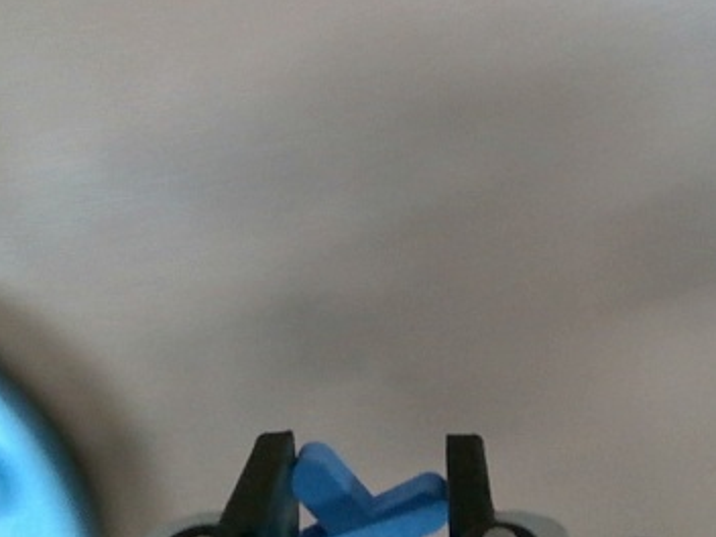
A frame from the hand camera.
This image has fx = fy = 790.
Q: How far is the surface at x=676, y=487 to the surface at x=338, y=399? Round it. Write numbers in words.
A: Twelve centimetres
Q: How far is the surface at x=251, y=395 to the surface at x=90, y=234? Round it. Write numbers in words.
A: Eight centimetres
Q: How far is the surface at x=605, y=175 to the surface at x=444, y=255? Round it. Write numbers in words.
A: Six centimetres
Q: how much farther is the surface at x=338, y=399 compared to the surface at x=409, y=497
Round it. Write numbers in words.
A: Twelve centimetres
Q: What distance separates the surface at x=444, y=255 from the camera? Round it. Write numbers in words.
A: Twenty-five centimetres
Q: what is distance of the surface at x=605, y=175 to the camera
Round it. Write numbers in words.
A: Twenty-three centimetres
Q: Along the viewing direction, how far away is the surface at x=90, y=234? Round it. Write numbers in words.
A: Twenty-nine centimetres
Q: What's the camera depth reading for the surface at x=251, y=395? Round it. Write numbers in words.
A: Twenty-nine centimetres
